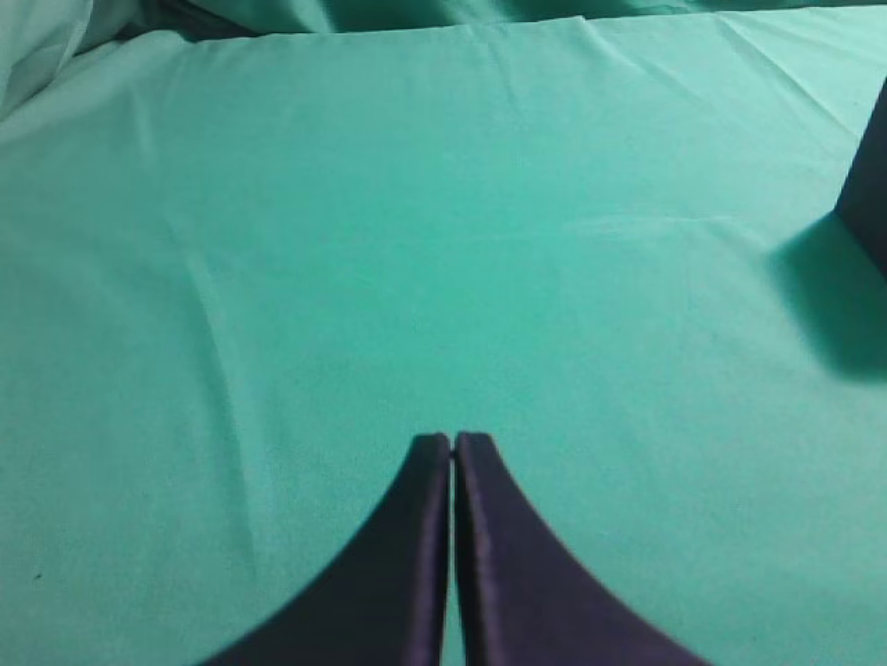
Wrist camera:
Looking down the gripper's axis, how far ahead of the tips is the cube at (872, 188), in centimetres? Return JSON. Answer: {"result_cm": 24.8}
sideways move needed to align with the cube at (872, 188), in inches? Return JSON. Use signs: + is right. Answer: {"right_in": 8.4}
